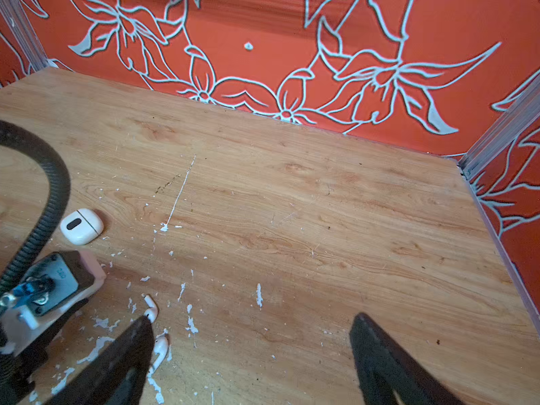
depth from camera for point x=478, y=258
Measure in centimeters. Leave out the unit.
40.3
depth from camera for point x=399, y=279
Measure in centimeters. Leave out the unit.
35.7
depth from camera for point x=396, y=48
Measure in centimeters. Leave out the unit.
46.8
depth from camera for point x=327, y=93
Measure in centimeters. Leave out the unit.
55.1
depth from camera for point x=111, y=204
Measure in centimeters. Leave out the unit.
35.9
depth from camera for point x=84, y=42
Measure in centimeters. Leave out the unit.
56.6
